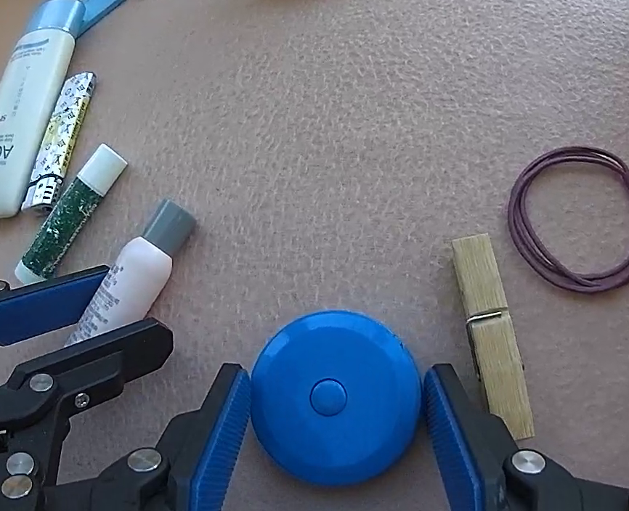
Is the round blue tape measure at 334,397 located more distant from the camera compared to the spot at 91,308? No
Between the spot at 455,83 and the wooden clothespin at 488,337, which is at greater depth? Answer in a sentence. The spot at 455,83 sits farther back.
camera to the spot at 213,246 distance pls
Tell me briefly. Estimated at 15.8 cm.
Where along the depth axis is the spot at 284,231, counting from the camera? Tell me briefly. About 15.2 cm from the camera.
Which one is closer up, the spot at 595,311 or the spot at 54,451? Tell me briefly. Closer: the spot at 54,451
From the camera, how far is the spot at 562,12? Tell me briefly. 15.4 cm from the camera.
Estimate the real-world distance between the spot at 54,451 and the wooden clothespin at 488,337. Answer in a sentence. The distance is about 11.3 cm.
